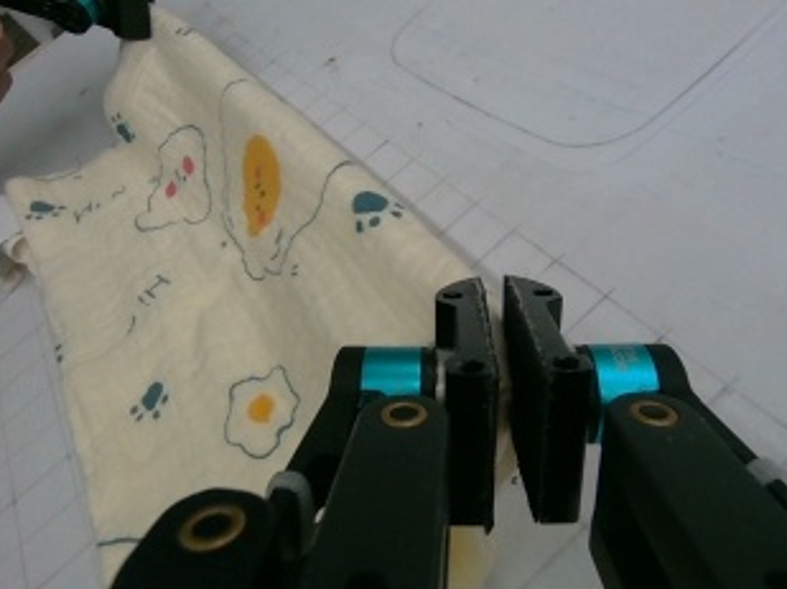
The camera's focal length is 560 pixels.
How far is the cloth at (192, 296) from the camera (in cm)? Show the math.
Physical size ≈ 13.9 cm
Endpoints: (74, 438), (324, 139)
Size in the image = sqrt((324 - 74)^2 + (438 - 139)^2) = 390 px
Distance from the camera = focal length * physical size / size in the image = 560 * 13.9 / 390 = 20.0 cm
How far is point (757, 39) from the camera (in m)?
0.18
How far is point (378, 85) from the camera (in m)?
0.25
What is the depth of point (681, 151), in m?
0.17
